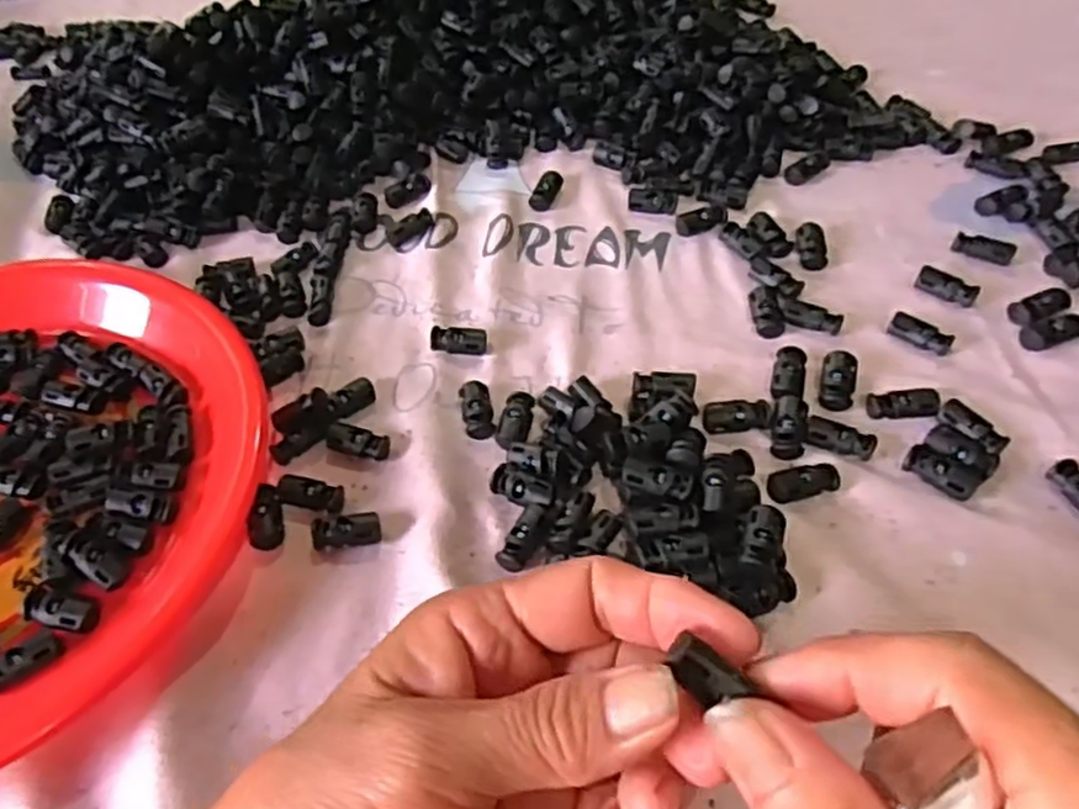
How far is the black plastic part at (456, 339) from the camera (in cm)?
39.4
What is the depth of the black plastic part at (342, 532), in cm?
33.0
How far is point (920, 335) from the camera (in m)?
0.382
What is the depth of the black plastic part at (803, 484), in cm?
33.3
